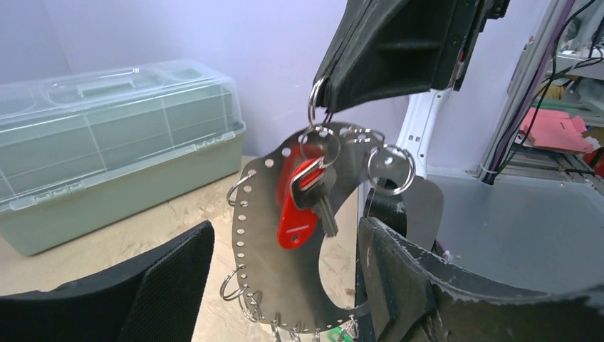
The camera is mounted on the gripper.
depth to the spot at column 422, row 47: 0.15 m
depth to the spot at column 49, row 22: 0.69 m
depth to the spot at column 86, row 28: 0.69 m
depth to the spot at column 160, row 255: 0.10 m
depth to the spot at column 193, row 261: 0.12 m
depth to the spot at column 86, row 39: 0.70 m
